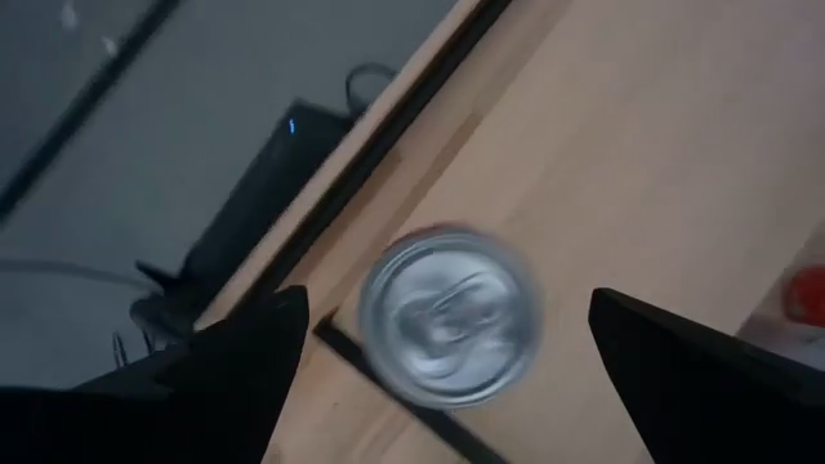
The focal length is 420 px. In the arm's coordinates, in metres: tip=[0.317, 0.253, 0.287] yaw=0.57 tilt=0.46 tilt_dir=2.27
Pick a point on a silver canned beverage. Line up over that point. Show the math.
Silver canned beverage: pixel (451, 300)
Where the gripper would land: (452, 305)
Error right in the picture ≈ 0.001 m
Error up in the picture ≈ 0.001 m
Picture right, in the arm's axes = (cos(yaw), sin(yaw)) = (cos(0.57), sin(0.57)) = (0.842, 0.540)
Picture up, in the arm's axes = (-sin(yaw), cos(yaw)) = (-0.540, 0.842)
Move = error right × picture right + error up × picture up = 0.001 × (0.842, 0.540) + 0.001 × (-0.540, 0.842) = (0.000, 0.001) m
Goal = tip + move = (0.317, 0.253) + (0.000, 0.001) = (0.317, 0.254) m
Length of the move = √(0.000² + 0.001²) = 0.001 m
Lined up before moving (within 0.02 m)? 0.001 < 0.02, so yes
